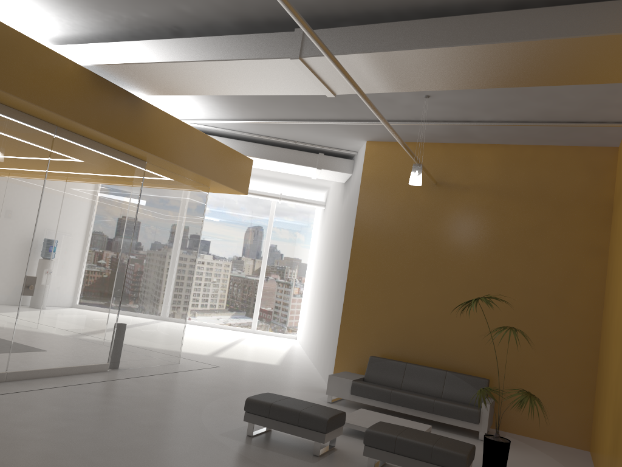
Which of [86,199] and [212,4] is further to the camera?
[86,199]

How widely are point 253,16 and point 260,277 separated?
12238 mm

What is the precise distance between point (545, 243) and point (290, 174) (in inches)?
281

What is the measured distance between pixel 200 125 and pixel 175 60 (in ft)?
14.0

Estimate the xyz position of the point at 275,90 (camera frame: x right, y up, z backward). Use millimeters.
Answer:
(-436, 1748, -6611)

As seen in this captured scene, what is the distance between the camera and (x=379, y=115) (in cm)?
619

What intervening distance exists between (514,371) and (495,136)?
366cm

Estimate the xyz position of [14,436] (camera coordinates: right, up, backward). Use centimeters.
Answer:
(-266, -182, -484)

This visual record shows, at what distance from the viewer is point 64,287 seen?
7359 millimetres

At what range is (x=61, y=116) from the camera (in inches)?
255

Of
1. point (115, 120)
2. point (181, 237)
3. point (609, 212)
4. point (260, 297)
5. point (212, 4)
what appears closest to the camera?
point (212, 4)

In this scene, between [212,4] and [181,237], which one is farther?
[181,237]

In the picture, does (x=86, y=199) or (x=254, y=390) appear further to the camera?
(x=254, y=390)

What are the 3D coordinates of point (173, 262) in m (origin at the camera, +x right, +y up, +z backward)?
(-2.39, -0.50, -9.36)

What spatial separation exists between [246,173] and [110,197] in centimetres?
300

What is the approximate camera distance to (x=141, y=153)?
7.94m

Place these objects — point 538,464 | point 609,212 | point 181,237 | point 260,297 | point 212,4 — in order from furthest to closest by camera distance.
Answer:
point 260,297
point 181,237
point 609,212
point 538,464
point 212,4

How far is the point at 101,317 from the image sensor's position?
8.01 m

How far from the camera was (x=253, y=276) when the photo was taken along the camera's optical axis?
57.2 ft

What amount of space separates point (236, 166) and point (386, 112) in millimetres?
3149

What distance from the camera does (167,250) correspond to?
30.2 feet

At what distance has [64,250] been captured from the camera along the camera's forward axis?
7301 millimetres

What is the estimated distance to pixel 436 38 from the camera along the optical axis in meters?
4.95
